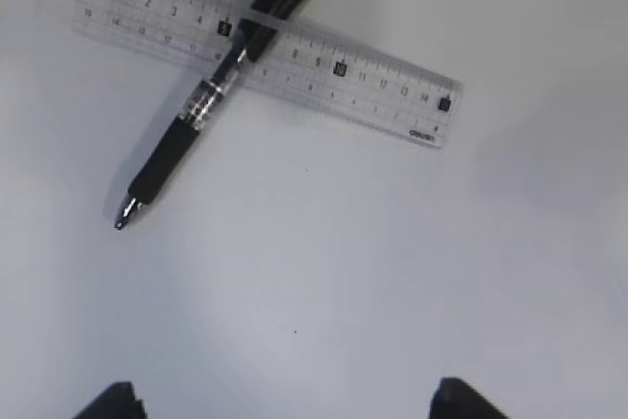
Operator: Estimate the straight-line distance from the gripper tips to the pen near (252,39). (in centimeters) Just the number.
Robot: 17.5
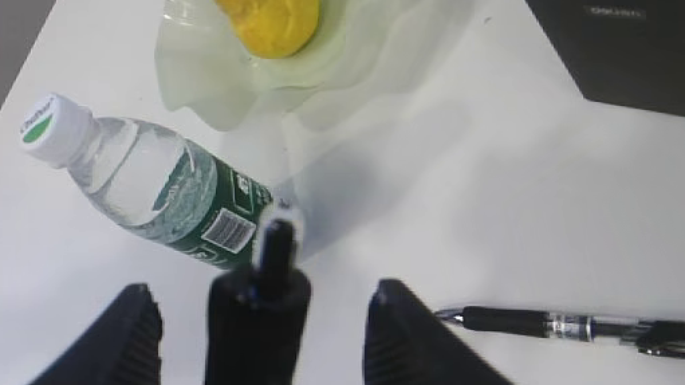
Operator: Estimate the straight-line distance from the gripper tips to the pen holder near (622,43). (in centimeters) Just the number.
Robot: 21.6
